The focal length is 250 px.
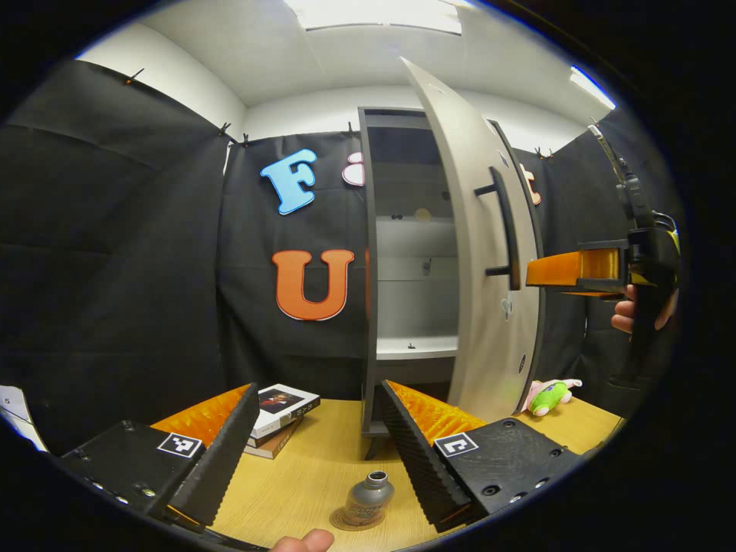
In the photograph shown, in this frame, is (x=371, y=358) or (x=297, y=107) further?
(x=297, y=107)

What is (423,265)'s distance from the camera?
2.240ft

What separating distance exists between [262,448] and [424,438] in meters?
0.533

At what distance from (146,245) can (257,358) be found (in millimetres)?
619

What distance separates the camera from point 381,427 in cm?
42.2

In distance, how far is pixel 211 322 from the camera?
746 millimetres

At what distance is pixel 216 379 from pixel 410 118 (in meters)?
1.149

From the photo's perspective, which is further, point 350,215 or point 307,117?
point 307,117

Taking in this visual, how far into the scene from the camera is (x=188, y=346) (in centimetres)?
64.3

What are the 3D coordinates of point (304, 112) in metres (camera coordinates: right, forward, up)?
(-0.364, 1.270, 1.264)

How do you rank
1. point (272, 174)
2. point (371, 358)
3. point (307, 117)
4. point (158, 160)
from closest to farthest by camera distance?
point (371, 358) < point (158, 160) < point (272, 174) < point (307, 117)

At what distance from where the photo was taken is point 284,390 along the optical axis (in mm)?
600

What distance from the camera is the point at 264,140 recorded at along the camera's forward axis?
977mm

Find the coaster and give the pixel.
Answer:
(352, 521)

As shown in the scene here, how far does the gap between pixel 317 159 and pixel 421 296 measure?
2.660 feet

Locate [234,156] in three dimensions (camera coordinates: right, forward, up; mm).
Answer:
(-609, 920, 663)

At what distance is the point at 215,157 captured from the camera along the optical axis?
810 mm

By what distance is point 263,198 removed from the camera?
917mm
